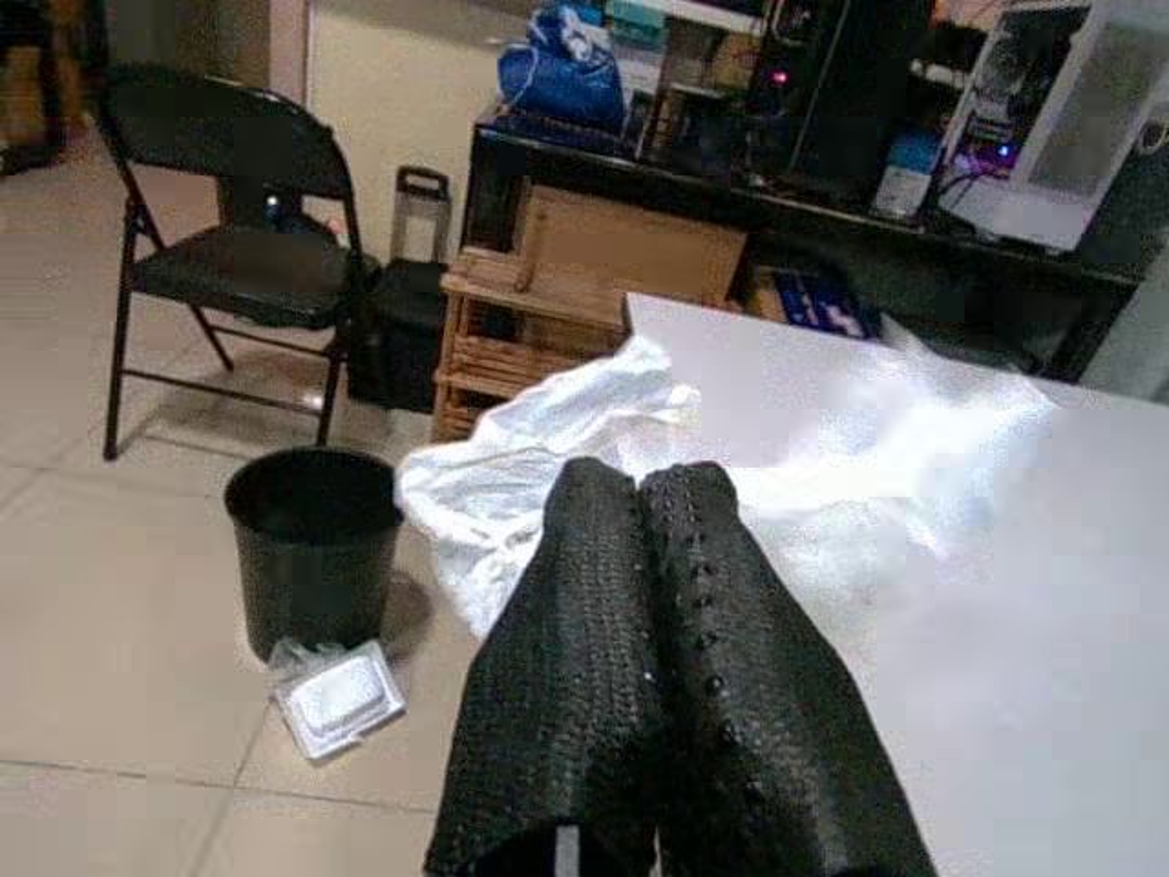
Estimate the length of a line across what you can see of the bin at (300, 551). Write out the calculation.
Physical size ≈ 19.5 cm
Endpoints: (239, 562), (395, 535)
Apparent size = √((395 - 239)² + (562 - 535)²) = 158 px
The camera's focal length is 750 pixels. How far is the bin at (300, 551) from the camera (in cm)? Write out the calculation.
Distance from the camera = focal length · physical size / apparent size = 750 · 19.5 / 158 = 92.6 cm
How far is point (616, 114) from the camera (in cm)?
162.7
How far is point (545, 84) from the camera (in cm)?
154.6
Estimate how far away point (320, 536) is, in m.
1.110
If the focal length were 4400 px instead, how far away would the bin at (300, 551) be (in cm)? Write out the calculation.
Distance from the camera = focal length · physical size / apparent size = 4400 · 19.5 / 158 = 543.0 cm
